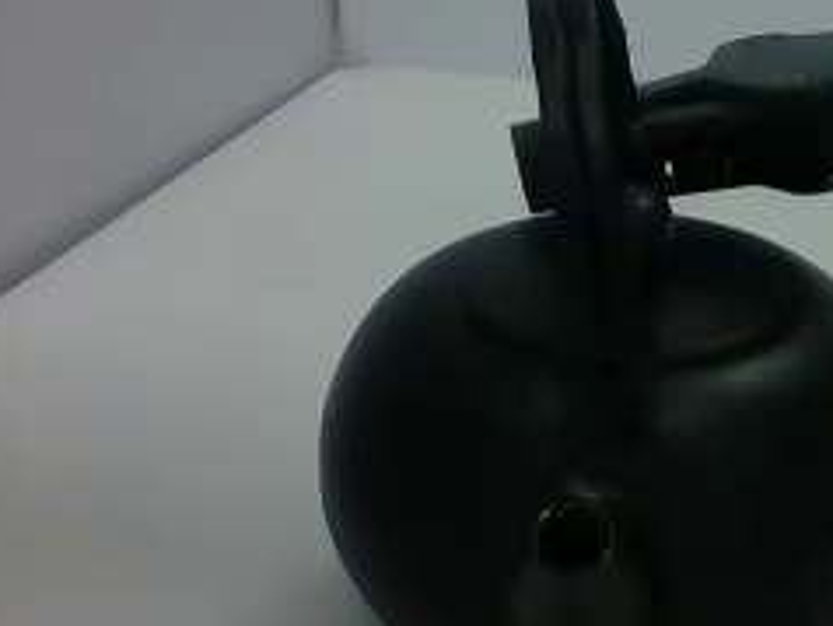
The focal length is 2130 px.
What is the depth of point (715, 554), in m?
0.42
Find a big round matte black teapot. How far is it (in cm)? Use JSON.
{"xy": [617, 445], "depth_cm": 41.9}
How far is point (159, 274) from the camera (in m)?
0.69
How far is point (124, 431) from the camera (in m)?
0.59
